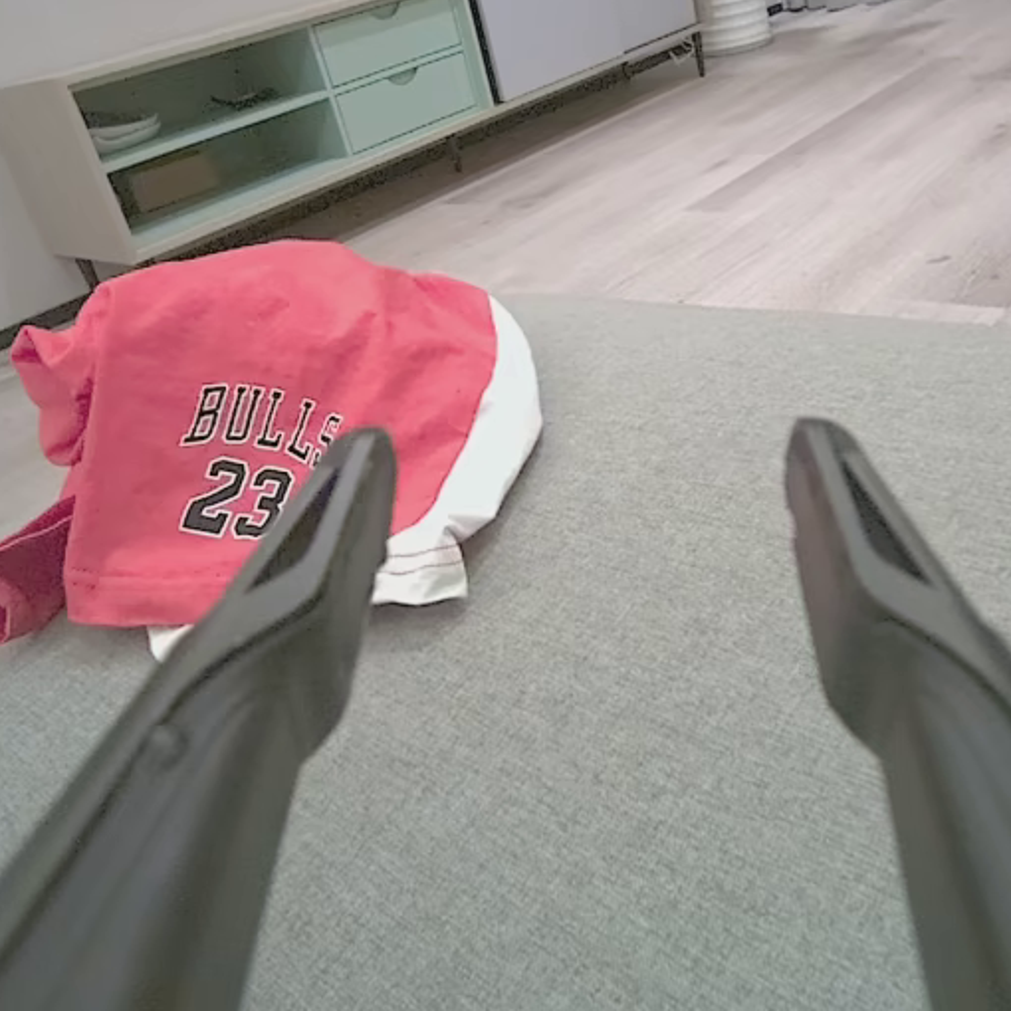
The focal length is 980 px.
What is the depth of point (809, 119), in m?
2.32
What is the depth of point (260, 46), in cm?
218.7
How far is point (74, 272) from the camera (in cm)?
211.5
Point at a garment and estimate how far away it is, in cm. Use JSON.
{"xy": [234, 353], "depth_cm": 38.7}
